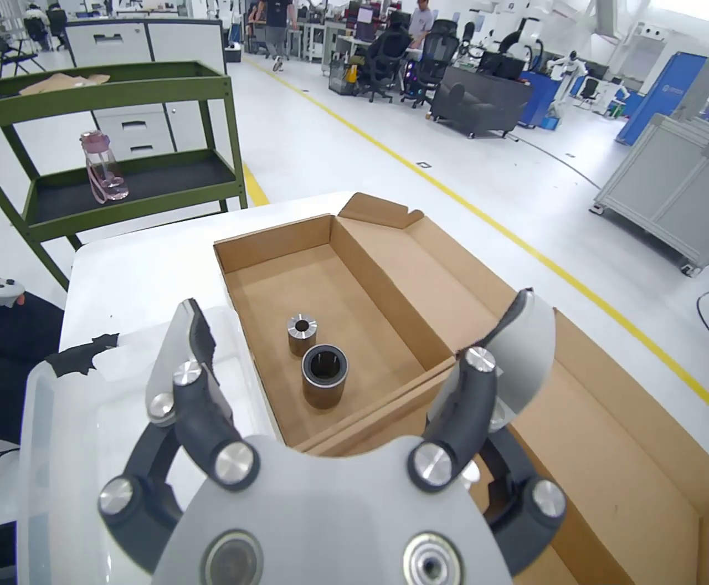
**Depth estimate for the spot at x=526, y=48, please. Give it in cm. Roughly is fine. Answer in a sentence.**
In camera coordinates, the spot at x=526, y=48 has a depth of 258 cm.

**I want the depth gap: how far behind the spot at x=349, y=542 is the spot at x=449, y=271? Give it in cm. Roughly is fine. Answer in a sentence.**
Relative to the spot at x=349, y=542, the spot at x=449, y=271 is further back by 48 cm.

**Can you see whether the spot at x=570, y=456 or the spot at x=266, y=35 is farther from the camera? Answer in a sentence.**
Between the spot at x=570, y=456 and the spot at x=266, y=35, the more distant from the lens is the spot at x=266, y=35.

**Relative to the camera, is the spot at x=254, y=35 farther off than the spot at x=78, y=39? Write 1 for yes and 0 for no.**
1

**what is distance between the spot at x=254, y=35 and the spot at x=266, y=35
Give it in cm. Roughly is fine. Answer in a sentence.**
The distance separating the spot at x=254, y=35 and the spot at x=266, y=35 is roughly 23 cm.

